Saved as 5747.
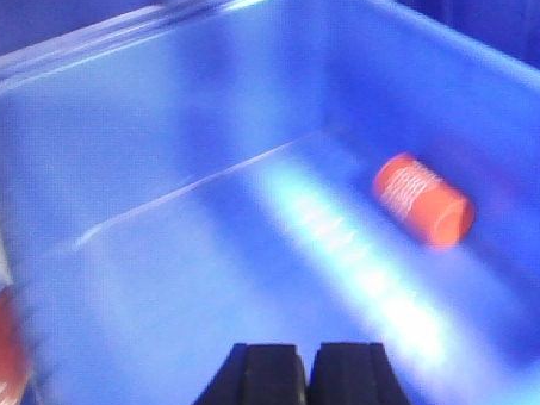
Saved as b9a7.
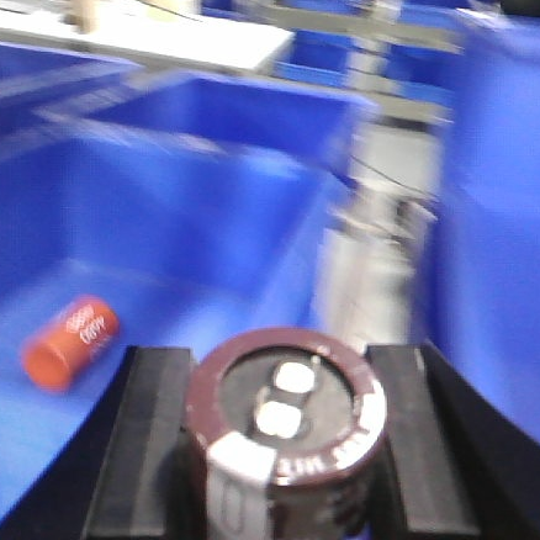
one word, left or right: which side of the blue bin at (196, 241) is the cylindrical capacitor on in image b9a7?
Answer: Right.
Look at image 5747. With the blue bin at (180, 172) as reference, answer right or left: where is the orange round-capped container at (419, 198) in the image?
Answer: Right.
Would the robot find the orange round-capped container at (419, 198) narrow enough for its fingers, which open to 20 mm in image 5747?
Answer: Nope.
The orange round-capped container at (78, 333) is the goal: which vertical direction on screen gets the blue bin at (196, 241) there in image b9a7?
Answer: Down.
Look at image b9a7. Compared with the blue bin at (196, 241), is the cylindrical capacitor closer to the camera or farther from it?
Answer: Closer.
